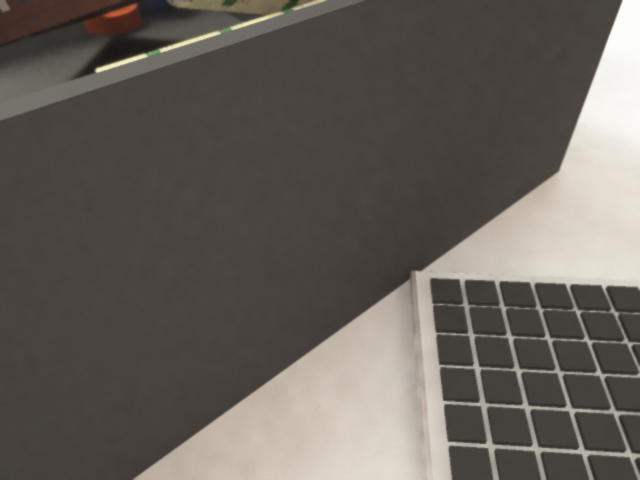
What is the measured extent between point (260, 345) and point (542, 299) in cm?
15.1

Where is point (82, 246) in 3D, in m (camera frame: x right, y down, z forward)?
(-0.067, 0.002, 0.143)

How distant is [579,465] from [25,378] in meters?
0.208

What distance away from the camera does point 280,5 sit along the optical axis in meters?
0.413

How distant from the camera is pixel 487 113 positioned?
258 millimetres

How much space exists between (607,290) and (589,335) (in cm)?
3.6

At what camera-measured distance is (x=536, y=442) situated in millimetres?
215

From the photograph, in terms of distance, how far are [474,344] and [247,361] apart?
0.112m

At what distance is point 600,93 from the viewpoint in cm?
46.5

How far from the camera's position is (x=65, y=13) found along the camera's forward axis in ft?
1.259

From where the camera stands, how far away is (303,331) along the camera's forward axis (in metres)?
0.252

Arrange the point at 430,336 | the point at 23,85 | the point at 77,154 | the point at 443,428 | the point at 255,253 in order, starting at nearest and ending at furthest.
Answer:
1. the point at 77,154
2. the point at 255,253
3. the point at 443,428
4. the point at 430,336
5. the point at 23,85

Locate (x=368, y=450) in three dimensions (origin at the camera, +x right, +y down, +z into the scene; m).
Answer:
(0.022, 0.095, 0.228)

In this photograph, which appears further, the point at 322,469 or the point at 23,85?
the point at 23,85

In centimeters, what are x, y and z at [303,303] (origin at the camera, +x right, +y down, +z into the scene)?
(-0.8, 3.0, 23.8)

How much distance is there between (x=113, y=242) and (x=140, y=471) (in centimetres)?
12.5

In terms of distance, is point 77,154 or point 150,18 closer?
point 77,154

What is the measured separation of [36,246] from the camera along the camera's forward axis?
0.439ft

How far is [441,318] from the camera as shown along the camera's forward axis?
26.0cm

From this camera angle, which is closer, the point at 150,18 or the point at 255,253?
the point at 255,253

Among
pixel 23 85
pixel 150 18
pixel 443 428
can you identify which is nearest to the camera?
pixel 443 428

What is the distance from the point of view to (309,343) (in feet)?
0.860

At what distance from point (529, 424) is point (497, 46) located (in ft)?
0.559
